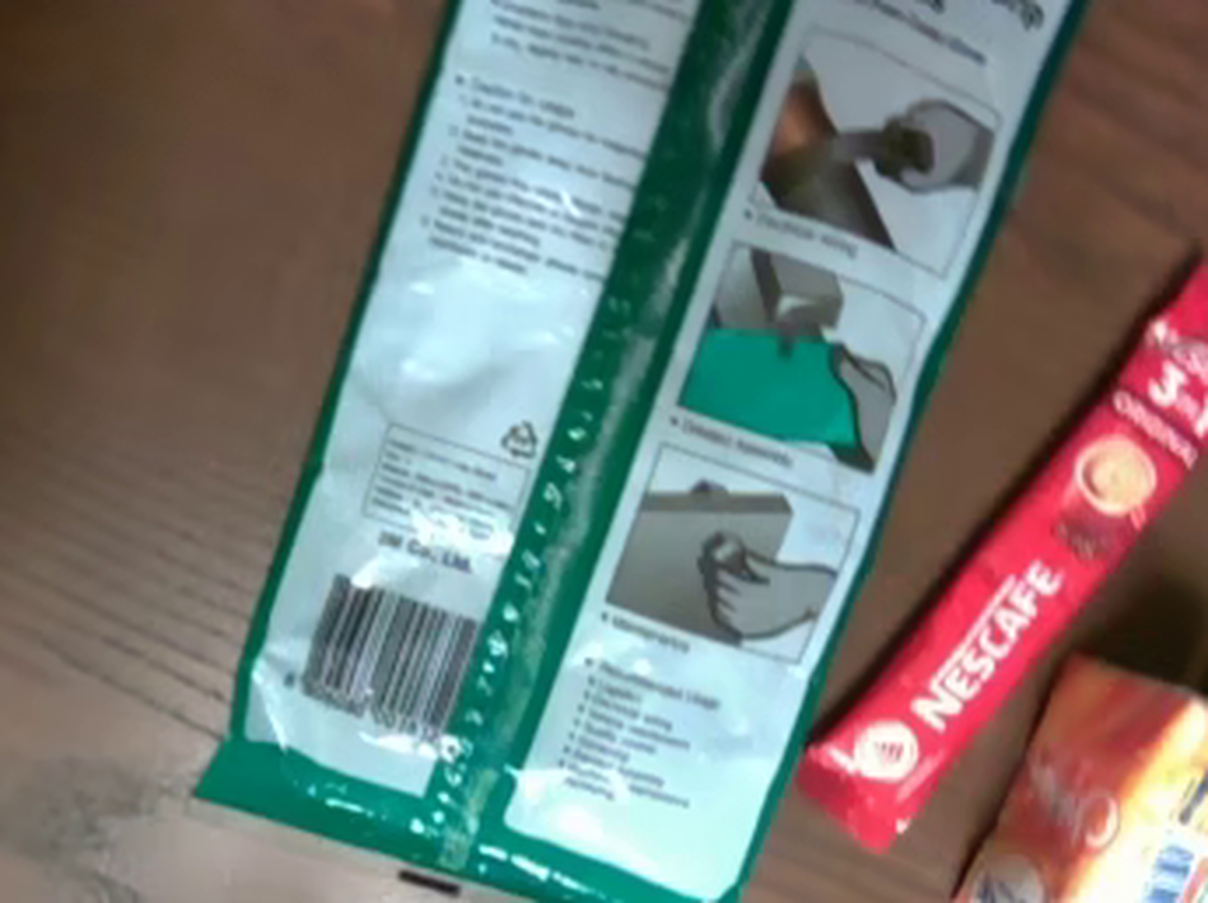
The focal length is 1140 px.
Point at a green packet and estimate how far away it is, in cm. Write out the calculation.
Location: (719, 138)
Opposite edges: (364, 289), (898, 458)
Apparent span = √((898 − 364)² + (458 − 289)²) = 560 px
True span ≈ 12.9 cm
Depth = focal length × true span ÷ apparent span = 1140 × 12.9 ÷ 560 = 26.3 cm
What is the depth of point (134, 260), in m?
0.270
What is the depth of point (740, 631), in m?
0.264
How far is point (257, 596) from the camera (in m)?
0.283
